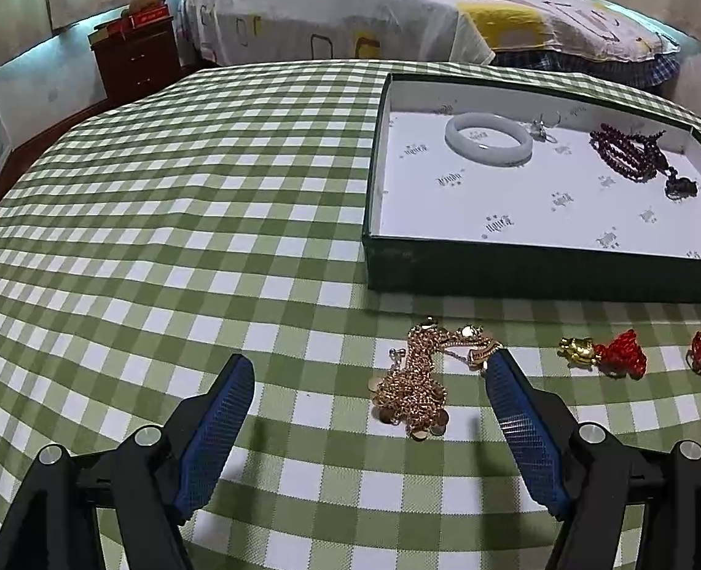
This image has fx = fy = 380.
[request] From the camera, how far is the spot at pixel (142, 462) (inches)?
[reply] The camera is 2.6in from the spot at pixel (142, 462).
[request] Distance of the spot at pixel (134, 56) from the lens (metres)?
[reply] Around 1.458m.
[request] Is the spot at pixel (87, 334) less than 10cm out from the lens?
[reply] no
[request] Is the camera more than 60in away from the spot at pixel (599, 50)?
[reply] no
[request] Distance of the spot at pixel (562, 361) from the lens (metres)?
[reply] Maybe 0.145m.
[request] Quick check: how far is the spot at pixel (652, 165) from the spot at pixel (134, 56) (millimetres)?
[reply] approx 2145mm
